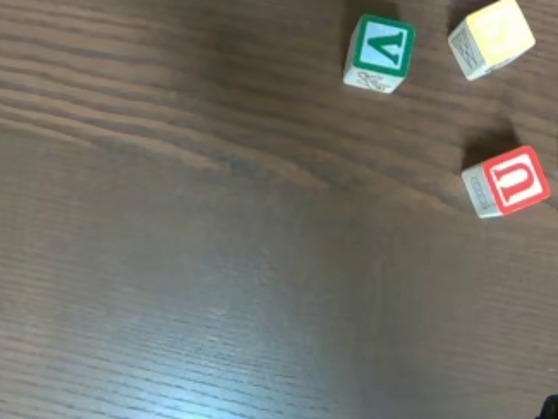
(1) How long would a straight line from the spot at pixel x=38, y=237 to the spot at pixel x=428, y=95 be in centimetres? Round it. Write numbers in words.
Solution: Twenty-four centimetres
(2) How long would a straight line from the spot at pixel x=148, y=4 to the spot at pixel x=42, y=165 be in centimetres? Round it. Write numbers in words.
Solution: Eleven centimetres
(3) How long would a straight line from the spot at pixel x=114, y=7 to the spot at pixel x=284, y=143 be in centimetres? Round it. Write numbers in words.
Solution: Thirteen centimetres
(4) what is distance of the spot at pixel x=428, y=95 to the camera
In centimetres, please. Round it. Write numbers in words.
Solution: Thirty-three centimetres
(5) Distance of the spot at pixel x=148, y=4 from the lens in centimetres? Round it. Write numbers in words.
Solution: Thirty-three centimetres
